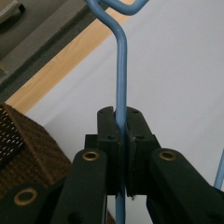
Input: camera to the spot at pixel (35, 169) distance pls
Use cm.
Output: 37.1 centimetres
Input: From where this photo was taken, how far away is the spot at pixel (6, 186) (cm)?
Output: 37.1 centimetres
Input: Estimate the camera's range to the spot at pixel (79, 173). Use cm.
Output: 6.3 centimetres
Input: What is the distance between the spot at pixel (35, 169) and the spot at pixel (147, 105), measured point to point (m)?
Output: 0.243 metres
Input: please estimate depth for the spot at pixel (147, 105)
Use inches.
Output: 14.7 inches
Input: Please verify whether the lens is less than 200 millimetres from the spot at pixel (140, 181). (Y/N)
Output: Y
